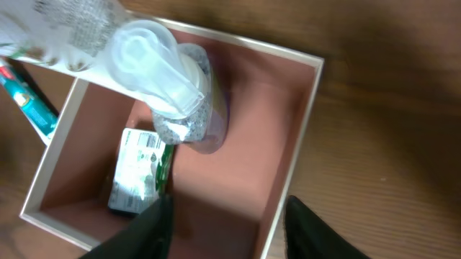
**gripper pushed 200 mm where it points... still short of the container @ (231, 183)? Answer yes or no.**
no

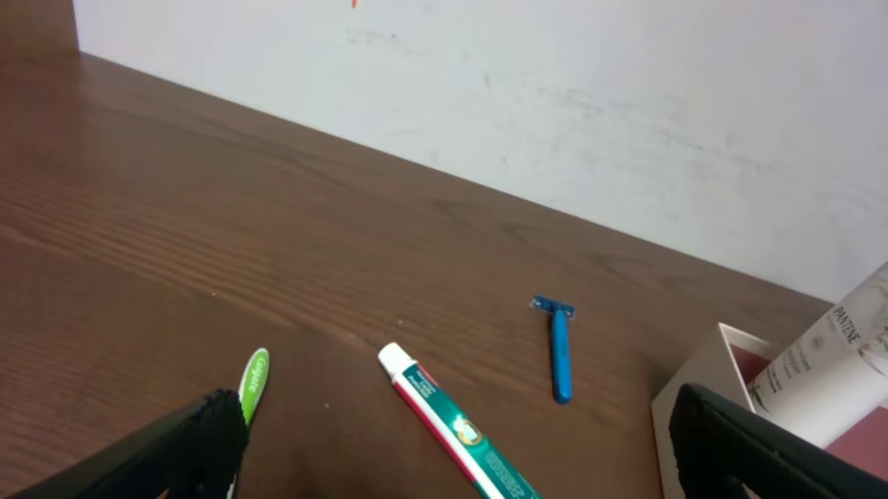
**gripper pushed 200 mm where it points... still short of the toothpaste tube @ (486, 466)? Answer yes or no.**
no

